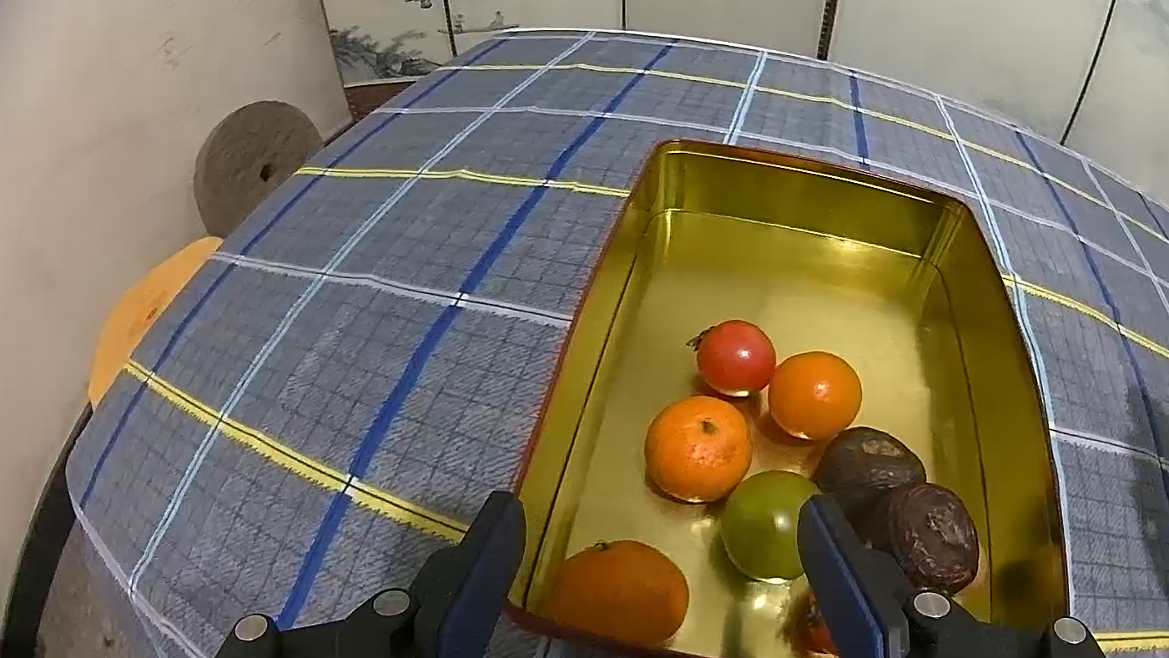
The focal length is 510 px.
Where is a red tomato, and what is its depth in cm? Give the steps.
Pixel: (738, 360)
Edge pixels: (699, 372), (771, 344)
Size in pixels = √((771 - 699)² + (372 - 344)²) = 77 px
Physical size ≈ 3.1 cm
Distance = focal length × physical size / size in pixels = 510 × 3.1 / 77 = 20.5 cm
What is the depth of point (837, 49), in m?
0.739
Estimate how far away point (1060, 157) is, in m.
0.423
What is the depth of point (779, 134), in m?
0.366
